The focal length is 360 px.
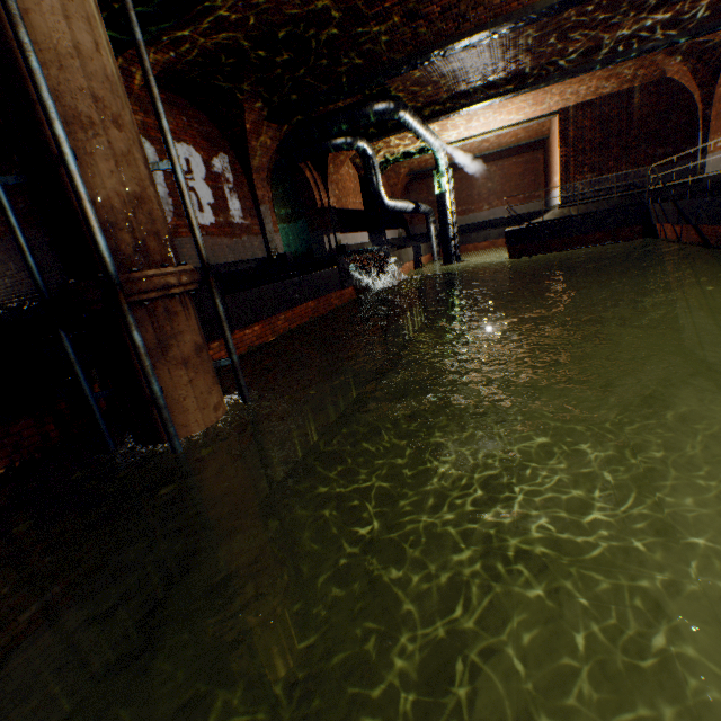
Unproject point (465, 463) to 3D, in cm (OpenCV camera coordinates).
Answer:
(274, 268, 938)

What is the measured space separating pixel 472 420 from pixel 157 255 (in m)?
9.72

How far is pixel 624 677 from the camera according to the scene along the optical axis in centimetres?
458

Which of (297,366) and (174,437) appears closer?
(174,437)

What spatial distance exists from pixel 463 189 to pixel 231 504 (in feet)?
91.8

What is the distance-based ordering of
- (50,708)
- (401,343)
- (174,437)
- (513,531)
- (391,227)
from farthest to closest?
(391,227) > (401,343) > (513,531) > (50,708) > (174,437)

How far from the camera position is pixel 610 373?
39.7 ft

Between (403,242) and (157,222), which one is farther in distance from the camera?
(403,242)

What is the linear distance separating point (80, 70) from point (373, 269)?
1166 cm

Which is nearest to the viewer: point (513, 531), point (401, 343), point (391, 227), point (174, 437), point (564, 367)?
point (174, 437)

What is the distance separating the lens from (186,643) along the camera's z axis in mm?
5285

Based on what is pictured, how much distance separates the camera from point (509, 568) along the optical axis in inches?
241

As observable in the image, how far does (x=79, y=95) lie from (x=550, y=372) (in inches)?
575

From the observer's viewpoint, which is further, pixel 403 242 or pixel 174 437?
pixel 403 242

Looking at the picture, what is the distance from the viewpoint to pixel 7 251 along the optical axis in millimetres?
8602

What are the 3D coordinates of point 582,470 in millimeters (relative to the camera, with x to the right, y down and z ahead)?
(5126, 2530, 8305)

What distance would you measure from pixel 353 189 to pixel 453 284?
7107 mm

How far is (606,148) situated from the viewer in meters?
15.2

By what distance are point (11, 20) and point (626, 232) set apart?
1750 cm

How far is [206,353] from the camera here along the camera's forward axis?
4121mm

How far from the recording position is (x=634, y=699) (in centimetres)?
436

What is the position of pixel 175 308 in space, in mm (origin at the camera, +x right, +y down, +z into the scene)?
(-1892, -535, 3680)

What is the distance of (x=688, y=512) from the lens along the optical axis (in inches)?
252
